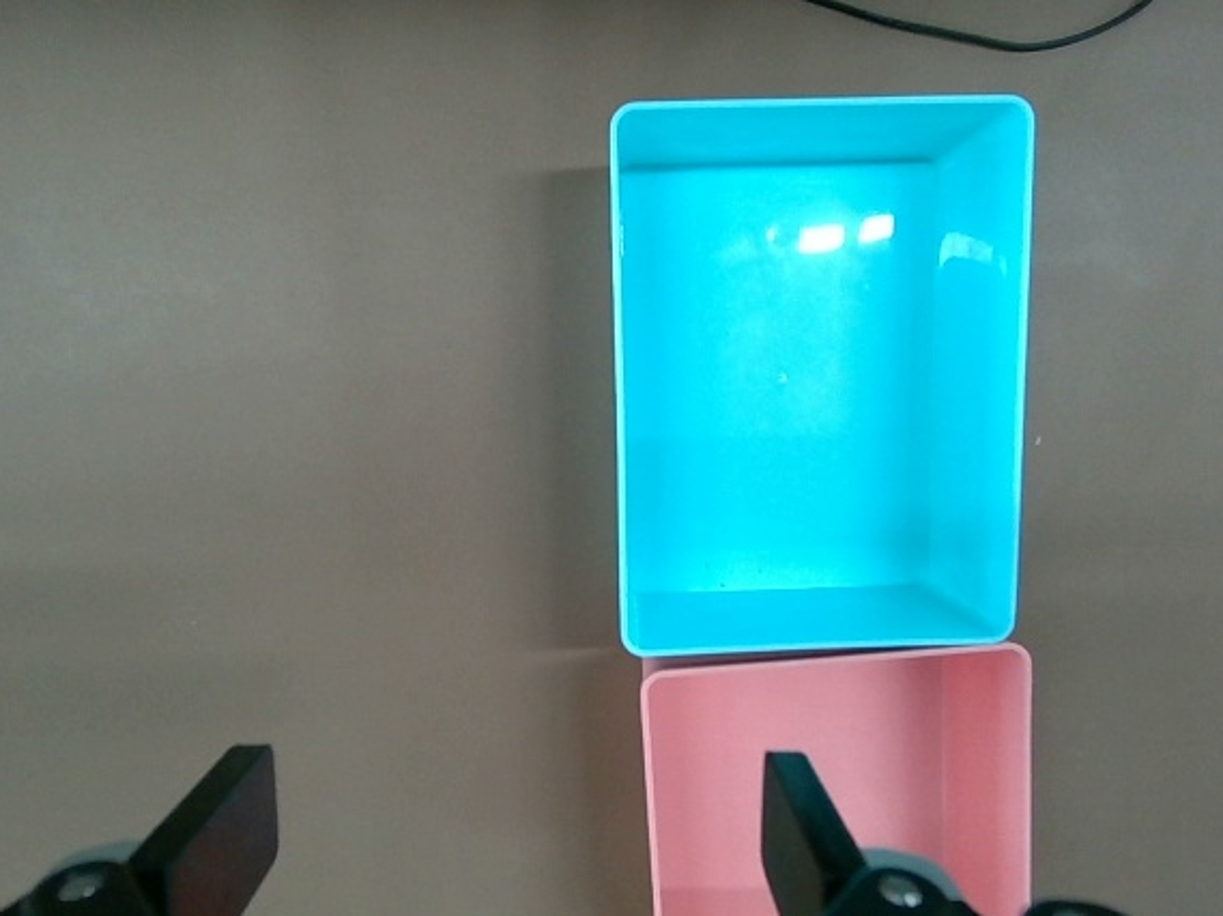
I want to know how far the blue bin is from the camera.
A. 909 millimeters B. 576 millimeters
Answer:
B
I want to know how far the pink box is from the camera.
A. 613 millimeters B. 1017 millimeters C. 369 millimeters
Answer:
A
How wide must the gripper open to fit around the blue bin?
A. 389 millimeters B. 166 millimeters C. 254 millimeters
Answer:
C
